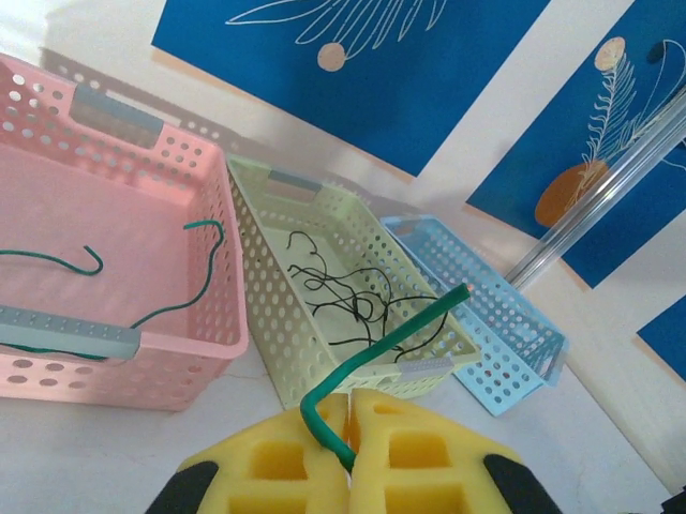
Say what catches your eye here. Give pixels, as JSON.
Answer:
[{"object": "green cable", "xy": [382, 346]}]

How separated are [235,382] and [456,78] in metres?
0.50

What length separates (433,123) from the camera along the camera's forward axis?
628mm

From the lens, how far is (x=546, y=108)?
67.0 cm

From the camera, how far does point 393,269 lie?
527 millimetres

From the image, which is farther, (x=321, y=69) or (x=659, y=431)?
(x=659, y=431)

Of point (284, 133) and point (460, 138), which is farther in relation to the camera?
point (460, 138)

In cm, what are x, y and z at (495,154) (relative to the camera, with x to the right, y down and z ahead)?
(25.4, -17.0, 70.3)

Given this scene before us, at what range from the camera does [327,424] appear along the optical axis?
73 mm

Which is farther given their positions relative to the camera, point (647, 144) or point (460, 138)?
point (647, 144)

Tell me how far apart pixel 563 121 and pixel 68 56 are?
2.321ft

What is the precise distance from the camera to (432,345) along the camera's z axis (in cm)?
47.1

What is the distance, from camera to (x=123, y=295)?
0.34 metres

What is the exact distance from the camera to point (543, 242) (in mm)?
889

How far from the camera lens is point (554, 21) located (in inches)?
22.77

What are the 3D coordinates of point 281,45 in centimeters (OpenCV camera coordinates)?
(-7.4, -25.0, 49.6)

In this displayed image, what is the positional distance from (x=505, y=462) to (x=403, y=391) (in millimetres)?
371

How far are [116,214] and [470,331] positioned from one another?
1.338 ft
